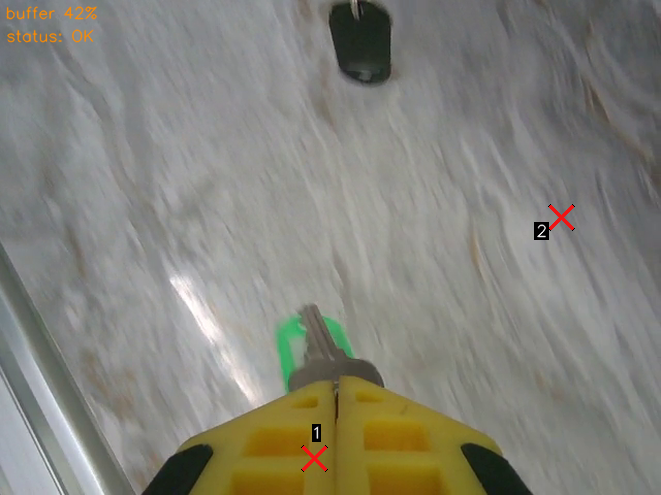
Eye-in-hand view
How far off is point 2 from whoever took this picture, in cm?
16.5
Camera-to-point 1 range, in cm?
6.0
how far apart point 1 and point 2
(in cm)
15.0
